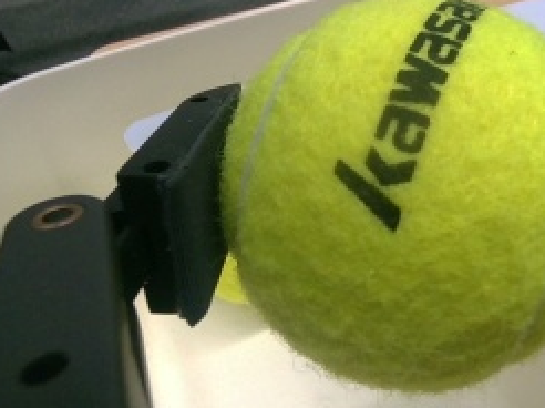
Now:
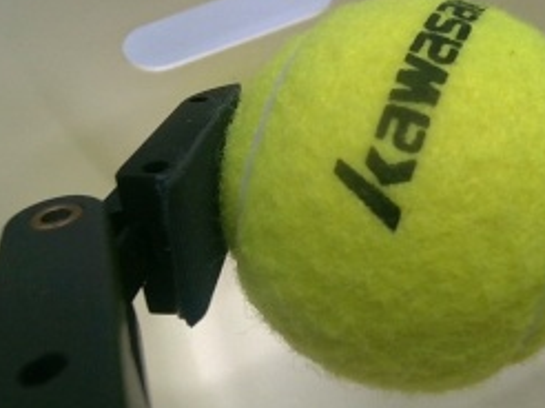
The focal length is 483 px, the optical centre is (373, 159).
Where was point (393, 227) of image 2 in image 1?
moved
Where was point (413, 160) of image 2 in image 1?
moved
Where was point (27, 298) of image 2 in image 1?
on the gripper
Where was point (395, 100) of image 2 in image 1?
moved
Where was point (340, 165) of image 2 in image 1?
moved
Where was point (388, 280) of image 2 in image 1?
moved
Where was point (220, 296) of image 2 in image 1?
[188, 359]
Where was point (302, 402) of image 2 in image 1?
out of view
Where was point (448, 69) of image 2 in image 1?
moved
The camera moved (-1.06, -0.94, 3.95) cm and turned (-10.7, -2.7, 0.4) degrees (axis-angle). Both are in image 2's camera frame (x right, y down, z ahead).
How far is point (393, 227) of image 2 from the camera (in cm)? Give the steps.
Match in image 1: it moved, so can't triangulate
Depth ~ 6.8 cm
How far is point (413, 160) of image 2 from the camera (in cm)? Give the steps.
Match in image 1: it moved, so can't triangulate
Depth ~ 6.8 cm
